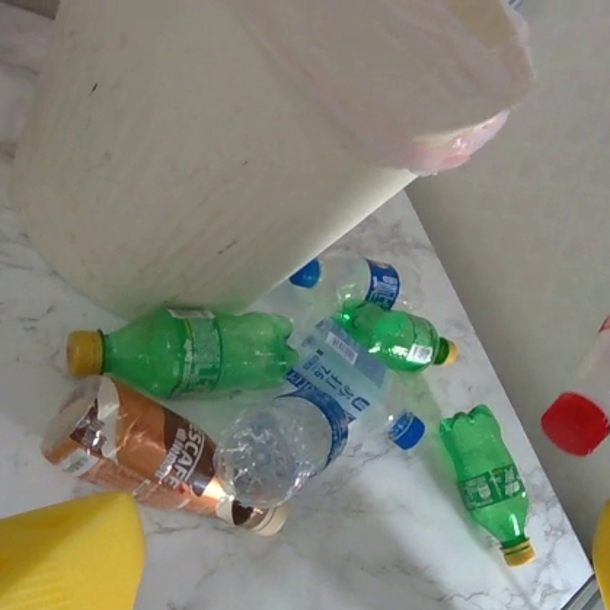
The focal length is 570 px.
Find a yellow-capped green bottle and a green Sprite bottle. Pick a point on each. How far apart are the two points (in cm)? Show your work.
Yellow-capped green bottle: at (492, 491), depth ~ 56.3 cm
Green Sprite bottle: at (405, 341), depth ~ 56.6 cm
Gap across the image ~ 17.1 cm
Depth gap = 56.6 - 56.3 = 0.3 cm
Straight-line distance = sqrt(gap across the image**2 + depth gap**2) = sqrt(17.1**2 + 0.3**2) = 17.1 cm
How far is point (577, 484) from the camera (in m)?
0.773
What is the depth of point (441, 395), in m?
0.663
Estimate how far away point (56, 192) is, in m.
0.365
